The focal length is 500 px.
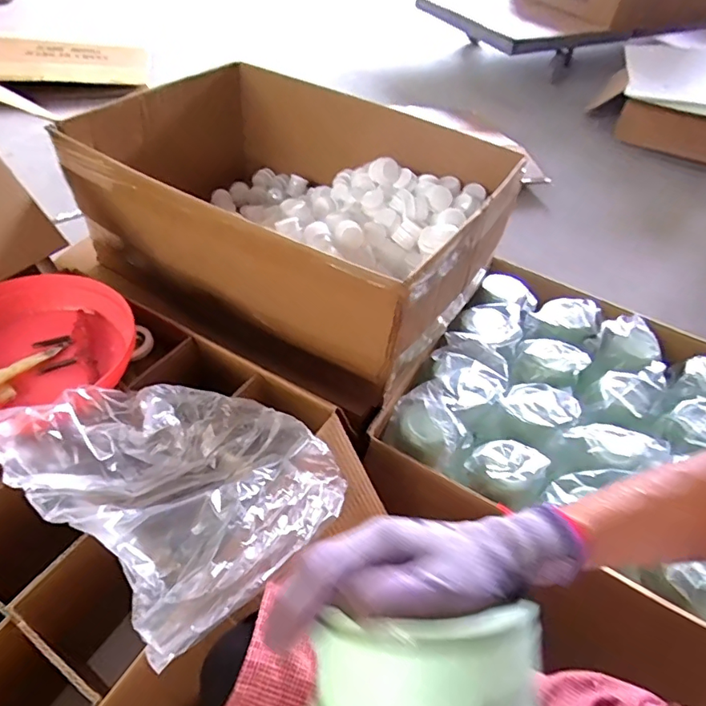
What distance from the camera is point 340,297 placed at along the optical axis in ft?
1.999

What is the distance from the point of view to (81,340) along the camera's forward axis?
59.7 cm

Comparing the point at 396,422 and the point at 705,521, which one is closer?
the point at 705,521

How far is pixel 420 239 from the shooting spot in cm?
75.3

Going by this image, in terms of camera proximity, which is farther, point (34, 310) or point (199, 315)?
point (199, 315)

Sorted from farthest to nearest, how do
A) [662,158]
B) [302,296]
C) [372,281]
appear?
[662,158], [302,296], [372,281]

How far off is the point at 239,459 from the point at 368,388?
0.845 feet

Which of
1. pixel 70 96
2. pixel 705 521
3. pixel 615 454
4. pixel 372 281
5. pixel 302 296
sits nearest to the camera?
pixel 705 521

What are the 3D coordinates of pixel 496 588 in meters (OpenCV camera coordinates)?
(0.080, 0.131, 0.278)

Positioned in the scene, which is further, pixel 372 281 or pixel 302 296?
pixel 302 296

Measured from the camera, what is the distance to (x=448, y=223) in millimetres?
731

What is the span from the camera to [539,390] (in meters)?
0.796

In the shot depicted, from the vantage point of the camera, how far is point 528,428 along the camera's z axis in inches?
29.88

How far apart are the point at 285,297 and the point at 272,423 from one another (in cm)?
18.8

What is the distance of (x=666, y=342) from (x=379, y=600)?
933mm

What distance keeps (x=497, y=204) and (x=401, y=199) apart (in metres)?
0.150

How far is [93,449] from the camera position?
44.8cm

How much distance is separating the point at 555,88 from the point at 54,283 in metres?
2.438

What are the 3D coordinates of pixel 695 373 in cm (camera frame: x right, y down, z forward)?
(60.3, 3.7, 88.7)

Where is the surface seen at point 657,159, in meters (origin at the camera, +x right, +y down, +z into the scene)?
(1.315, -0.834, 2.182)

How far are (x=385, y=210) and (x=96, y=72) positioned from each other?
172.9 cm

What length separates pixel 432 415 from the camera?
73.3cm

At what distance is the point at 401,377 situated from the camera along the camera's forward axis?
2.443 ft
